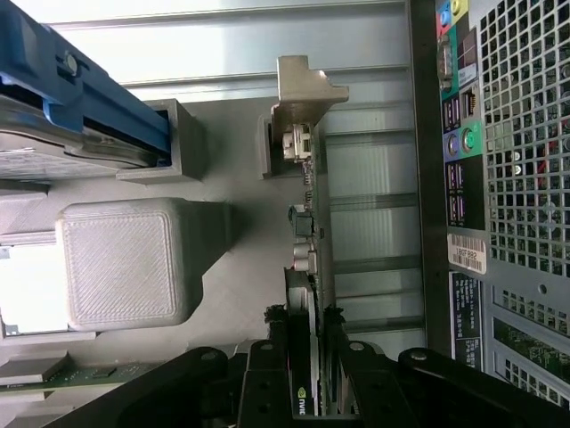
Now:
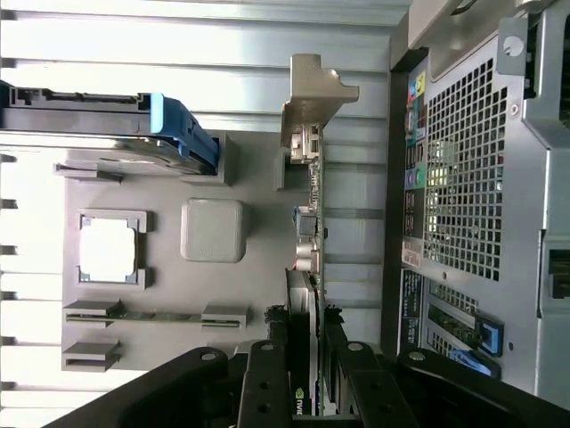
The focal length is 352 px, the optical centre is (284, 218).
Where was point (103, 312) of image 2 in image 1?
[39, 378]
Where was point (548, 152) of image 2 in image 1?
out of view
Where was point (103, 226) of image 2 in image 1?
[27, 257]
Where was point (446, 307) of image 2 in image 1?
[532, 328]
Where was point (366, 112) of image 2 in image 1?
[379, 61]
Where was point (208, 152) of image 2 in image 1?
[149, 131]
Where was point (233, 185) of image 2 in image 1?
[203, 178]
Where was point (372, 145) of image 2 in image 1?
[392, 106]
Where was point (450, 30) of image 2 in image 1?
out of view
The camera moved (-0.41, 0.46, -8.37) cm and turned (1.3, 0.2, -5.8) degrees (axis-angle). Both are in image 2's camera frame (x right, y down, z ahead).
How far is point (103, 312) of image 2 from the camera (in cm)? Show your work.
Match in image 1: (39, 378)
Lens distortion: small
Corrected for the turn = (39, 378) rotated by (-1.3, -0.2, 5.8) degrees = (19, 362)
Parallax in x = 19 - 103 = -84 px
Pixels from centre = 19 - 284 = -265 px
Depth = (focal length * move right - pixels from centre * move ahead) / parallax = (352 * (-0.41) - (-265) * (-8.37)) / (-84) = (-144.32 - 2218.05) / (-84) = -2362.37 / (-84) = 28.1 cm
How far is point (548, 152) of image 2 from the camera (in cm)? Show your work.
Match in image 1: out of view, so can't triangulate
Depth by eye: about 13.8 cm
